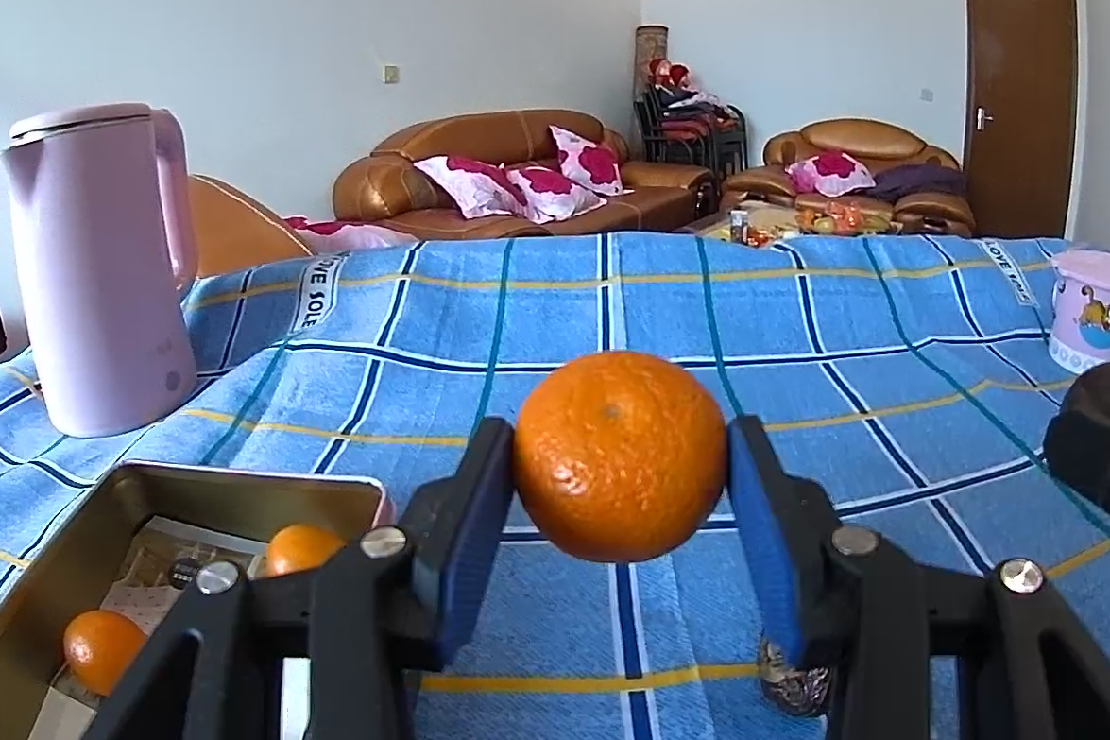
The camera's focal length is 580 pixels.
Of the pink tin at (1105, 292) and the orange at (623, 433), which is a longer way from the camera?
The pink tin

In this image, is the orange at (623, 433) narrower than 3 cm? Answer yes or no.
No

